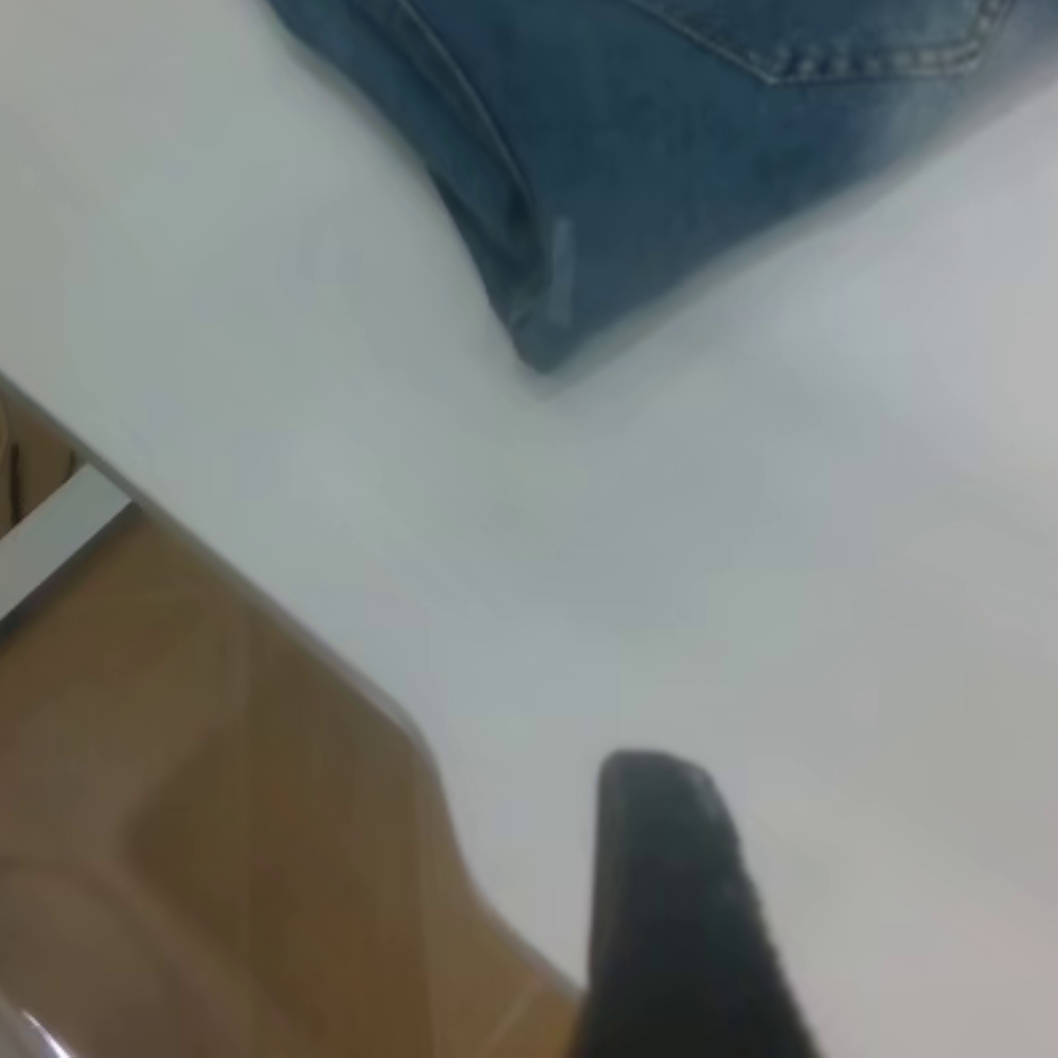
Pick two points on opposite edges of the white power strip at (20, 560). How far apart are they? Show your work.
Actual size: about 7.3 cm
Edge pixels: (0, 537), (50, 593)
Size in pixels = sqrt((50 - 0)^2 + (593 - 537)^2) = 75 px
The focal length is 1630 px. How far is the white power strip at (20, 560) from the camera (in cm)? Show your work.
Distance = focal length * actual size / size in pixels = 1630 * 7.3 / 75 = 158.7 cm
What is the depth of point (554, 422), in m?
0.495
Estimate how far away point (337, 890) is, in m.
1.382
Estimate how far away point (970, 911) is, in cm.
40.7
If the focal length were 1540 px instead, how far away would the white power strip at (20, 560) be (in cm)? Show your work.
Distance = focal length * actual size / size in pixels = 1540 * 7.3 / 75 = 149.9 cm
